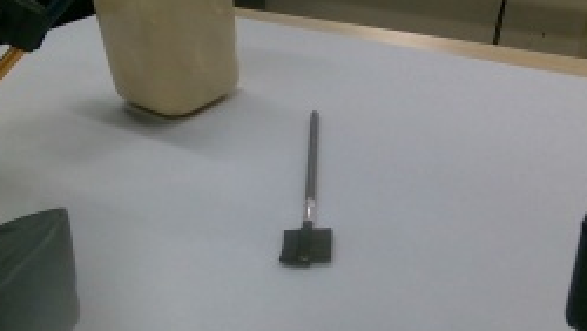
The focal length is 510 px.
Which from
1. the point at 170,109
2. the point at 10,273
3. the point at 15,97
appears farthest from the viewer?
the point at 15,97

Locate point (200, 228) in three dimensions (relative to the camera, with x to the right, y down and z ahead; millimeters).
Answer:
(-50, 34, 273)

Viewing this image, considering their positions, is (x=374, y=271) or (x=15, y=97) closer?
(x=374, y=271)

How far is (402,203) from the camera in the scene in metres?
0.284

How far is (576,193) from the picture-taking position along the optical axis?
0.282 meters

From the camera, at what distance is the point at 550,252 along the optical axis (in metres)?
0.244

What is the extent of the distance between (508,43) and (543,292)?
1378mm

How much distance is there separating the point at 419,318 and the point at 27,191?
0.247 metres

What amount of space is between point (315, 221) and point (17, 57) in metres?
0.187

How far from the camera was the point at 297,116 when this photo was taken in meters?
0.382

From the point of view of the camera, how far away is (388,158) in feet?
1.067

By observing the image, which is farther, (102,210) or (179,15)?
(179,15)

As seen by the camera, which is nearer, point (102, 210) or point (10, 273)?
point (10, 273)

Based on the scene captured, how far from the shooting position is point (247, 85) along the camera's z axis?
17.16 inches

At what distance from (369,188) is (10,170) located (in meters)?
0.239

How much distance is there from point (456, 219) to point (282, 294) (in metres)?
0.103

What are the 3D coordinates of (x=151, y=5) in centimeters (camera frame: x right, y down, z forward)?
(-9.4, -10.5, 33.9)

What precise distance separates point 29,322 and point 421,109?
34.5 cm

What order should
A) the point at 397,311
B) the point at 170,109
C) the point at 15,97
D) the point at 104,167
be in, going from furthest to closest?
1. the point at 15,97
2. the point at 170,109
3. the point at 104,167
4. the point at 397,311

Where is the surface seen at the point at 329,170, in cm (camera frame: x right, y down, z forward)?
(2.2, 0.3, 31.7)

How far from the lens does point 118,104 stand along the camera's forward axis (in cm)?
42.0

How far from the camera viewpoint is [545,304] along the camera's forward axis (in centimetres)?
21.7

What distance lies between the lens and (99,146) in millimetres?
358
